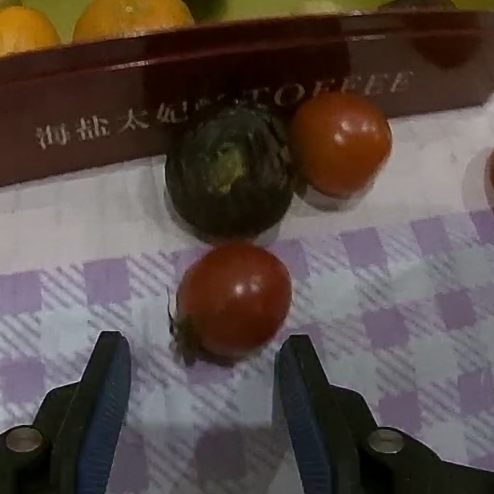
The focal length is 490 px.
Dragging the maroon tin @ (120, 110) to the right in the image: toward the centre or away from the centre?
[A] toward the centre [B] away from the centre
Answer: [A] toward the centre
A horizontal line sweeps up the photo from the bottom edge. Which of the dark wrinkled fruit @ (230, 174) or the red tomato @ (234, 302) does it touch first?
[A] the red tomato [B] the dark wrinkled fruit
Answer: [A] the red tomato
